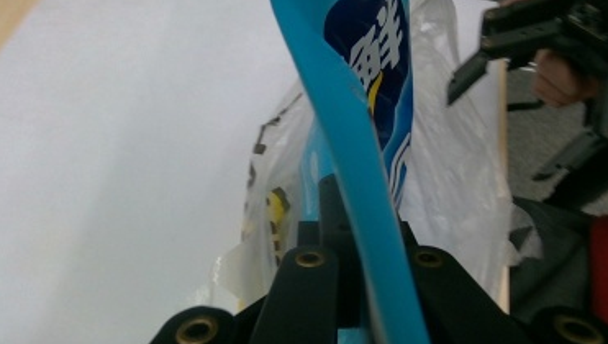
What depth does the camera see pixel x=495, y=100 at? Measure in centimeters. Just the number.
35.7

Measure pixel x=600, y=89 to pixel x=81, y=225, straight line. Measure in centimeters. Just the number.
38.6

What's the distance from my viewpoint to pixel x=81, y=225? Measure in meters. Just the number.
0.289

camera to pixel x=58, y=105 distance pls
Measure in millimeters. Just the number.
336

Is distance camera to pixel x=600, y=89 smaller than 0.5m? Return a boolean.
True

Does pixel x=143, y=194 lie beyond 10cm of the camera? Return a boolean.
True

